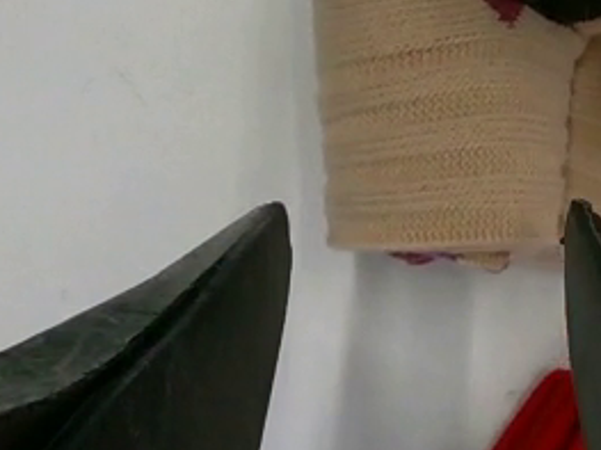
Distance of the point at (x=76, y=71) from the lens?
It's 22 centimetres away.
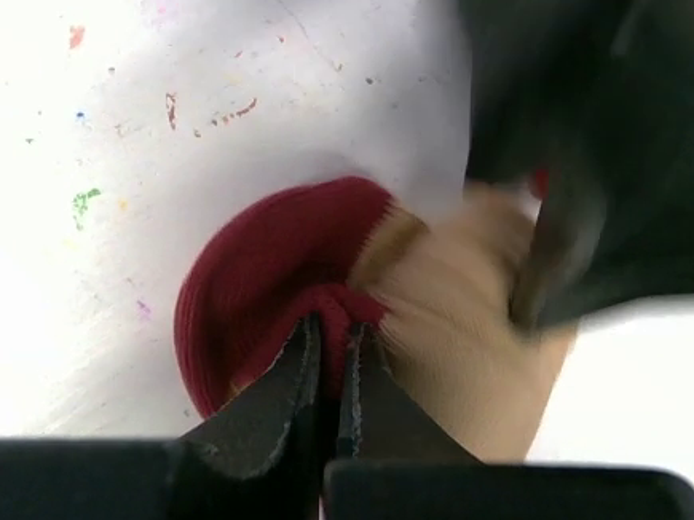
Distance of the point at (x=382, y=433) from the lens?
It's 8 centimetres away.
